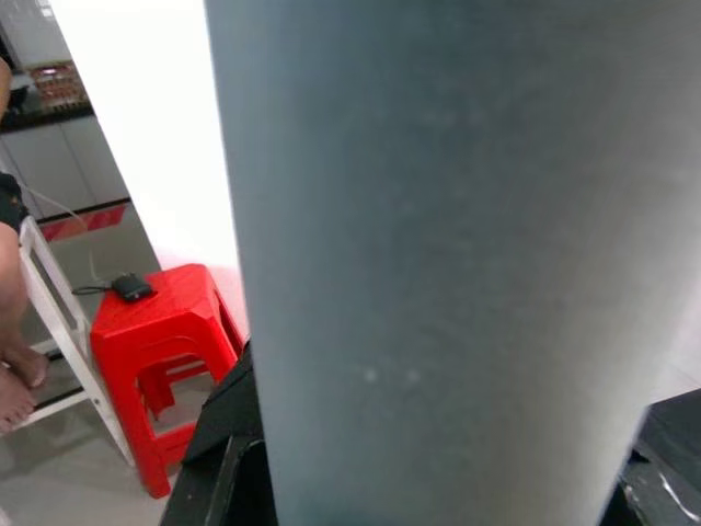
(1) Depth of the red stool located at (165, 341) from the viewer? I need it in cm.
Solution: Roughly 90.0 centimeters.
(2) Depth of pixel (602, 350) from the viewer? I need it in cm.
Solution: About 5.3 centimeters from the camera.
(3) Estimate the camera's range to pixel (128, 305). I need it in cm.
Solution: The depth is 93.7 centimeters.
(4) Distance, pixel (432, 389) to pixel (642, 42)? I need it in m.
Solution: 0.045 meters
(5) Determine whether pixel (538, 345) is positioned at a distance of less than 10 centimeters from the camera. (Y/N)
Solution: Y.
